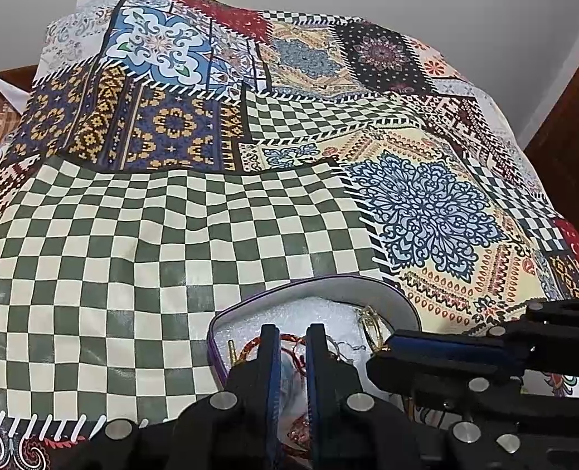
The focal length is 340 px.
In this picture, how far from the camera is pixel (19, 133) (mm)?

The camera is 257 millimeters from pixel (19, 133).

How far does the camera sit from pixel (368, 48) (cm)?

Estimated at 57 centimeters.

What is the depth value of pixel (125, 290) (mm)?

164 millimeters from the camera.

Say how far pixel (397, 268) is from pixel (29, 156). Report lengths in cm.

My estimate is 32 centimeters.

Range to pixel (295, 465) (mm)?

I'd say 115 millimeters.

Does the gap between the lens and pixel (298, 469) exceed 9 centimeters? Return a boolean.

True

